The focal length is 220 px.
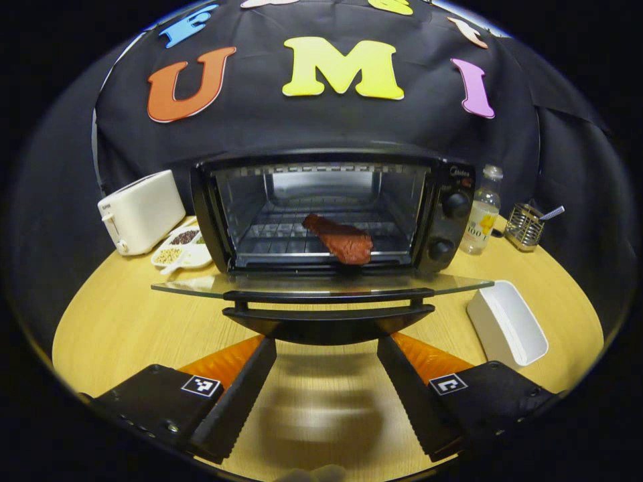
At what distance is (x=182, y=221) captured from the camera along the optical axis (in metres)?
0.48

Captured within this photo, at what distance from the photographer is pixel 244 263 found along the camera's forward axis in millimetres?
286

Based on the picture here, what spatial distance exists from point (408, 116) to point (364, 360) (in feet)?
2.10

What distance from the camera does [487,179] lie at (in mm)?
266

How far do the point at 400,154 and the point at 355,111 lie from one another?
394 mm

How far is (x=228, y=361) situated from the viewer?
9.3cm

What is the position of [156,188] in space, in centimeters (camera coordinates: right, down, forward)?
(-37.1, -13.5, 35.9)

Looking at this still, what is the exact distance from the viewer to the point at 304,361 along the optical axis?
18.9cm

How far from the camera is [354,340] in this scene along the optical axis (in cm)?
11.0

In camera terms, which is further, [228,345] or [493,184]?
[493,184]

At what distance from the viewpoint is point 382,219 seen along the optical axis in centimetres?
34.8

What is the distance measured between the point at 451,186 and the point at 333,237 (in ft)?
0.54

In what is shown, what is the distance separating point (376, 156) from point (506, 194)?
0.79m

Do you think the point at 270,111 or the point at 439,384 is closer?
the point at 439,384

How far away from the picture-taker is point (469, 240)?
0.32m

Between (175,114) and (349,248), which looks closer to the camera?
(349,248)

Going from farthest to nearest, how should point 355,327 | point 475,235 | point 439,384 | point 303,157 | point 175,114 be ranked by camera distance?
point 175,114 > point 475,235 > point 303,157 > point 355,327 > point 439,384

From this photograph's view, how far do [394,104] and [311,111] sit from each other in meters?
0.23

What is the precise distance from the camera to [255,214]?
0.36 m

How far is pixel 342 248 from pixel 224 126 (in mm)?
493

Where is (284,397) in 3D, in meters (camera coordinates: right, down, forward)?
(-0.037, 0.170, 0.149)

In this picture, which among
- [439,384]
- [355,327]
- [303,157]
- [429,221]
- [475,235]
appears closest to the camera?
[439,384]

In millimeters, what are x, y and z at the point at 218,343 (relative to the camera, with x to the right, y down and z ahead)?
(-122, 135, 202)
